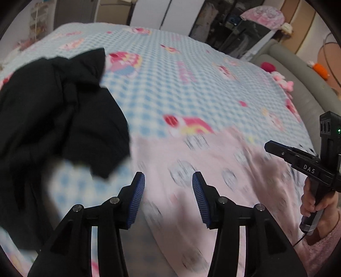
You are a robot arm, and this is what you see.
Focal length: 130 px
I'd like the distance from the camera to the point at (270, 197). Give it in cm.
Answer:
22.2 cm
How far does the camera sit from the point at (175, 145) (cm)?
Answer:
22.5 cm
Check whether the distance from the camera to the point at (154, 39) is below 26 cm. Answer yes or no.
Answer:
no
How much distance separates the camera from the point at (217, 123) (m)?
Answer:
0.307 m
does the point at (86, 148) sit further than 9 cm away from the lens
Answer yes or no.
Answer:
yes
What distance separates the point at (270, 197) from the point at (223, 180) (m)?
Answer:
0.166 m
